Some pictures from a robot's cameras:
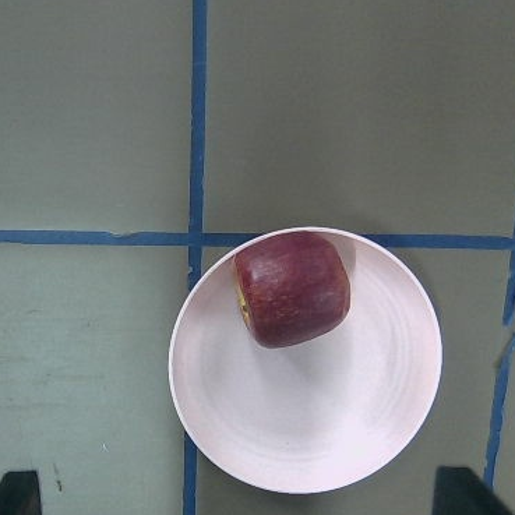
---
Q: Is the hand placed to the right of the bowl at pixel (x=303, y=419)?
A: No.
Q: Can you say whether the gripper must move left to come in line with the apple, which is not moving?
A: No.
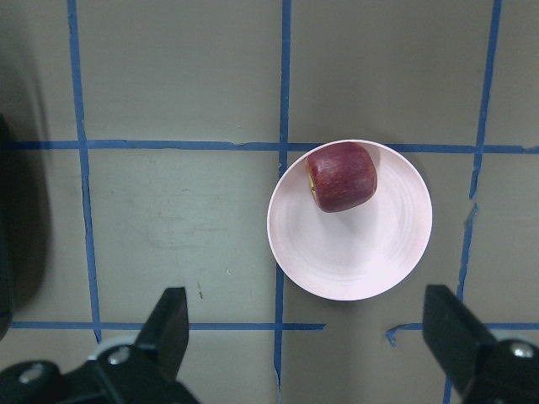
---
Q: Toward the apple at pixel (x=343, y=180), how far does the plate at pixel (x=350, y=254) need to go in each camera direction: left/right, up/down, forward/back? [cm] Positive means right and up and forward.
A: -2.6, +8.9, -9.8
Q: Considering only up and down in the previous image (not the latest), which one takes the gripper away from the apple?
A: down
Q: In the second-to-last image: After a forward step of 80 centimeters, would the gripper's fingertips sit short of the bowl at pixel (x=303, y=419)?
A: No.
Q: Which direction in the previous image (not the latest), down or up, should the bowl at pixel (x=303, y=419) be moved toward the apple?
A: up
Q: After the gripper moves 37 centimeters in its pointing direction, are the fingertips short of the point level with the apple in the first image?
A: No.
